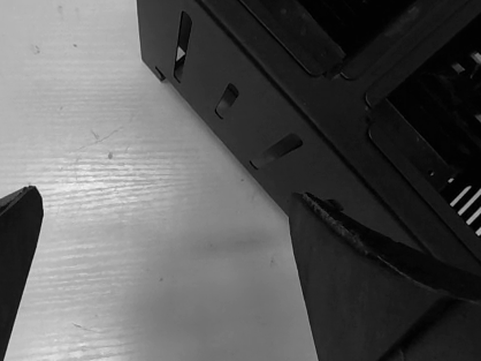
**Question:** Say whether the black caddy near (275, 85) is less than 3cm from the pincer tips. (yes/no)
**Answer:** no

